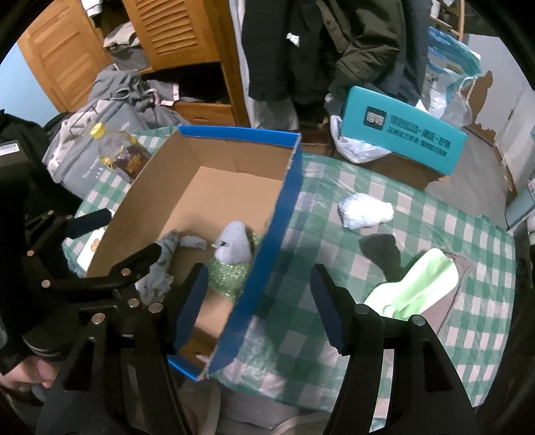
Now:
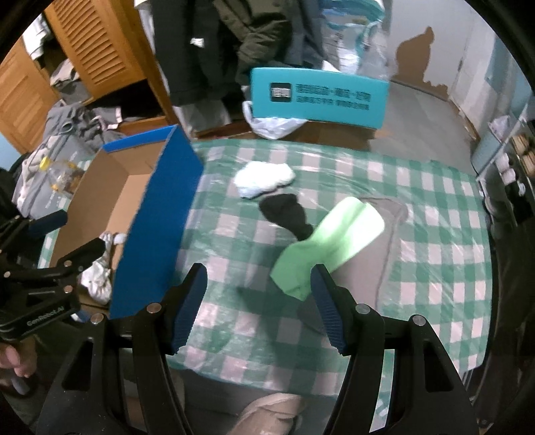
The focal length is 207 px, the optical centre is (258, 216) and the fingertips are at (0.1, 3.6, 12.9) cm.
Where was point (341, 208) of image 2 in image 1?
[427, 257]
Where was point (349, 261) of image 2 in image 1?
[429, 308]
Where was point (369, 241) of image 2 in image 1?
[446, 292]
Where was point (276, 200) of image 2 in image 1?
[380, 240]
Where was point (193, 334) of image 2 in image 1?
[275, 362]
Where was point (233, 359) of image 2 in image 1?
[312, 387]
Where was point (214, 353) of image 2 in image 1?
[295, 381]
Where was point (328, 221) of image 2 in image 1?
[416, 267]
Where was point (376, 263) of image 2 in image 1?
[443, 311]
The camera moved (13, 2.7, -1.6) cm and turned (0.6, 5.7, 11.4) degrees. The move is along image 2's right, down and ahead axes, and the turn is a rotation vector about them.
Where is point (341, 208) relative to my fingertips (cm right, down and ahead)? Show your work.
Same point in image 1: (427, 257)
Lens distortion: too large to triangulate
Estimated depth ≈ 27.5 cm
Right of the camera ≈ 11.6 cm
Down from the camera ≈ -1.1 cm
Offset = (right, down, depth) − fingertips = (11.6, -1.1, 27.5) − (0.1, 3.6, 12.9) = (11.5, -4.7, 14.6) cm
Between the fingers? no
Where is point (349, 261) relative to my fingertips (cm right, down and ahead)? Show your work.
Same point in image 1: (429, 308)
Lens distortion: too large to triangulate
Estimated depth ≈ 23.5 cm
Right of the camera ≈ 11.2 cm
Down from the camera ≈ 5.6 cm
Offset = (right, down, depth) − fingertips = (11.2, 5.6, 23.5) − (0.1, 3.6, 12.9) = (11.1, 2.0, 10.6) cm
Between the fingers? no
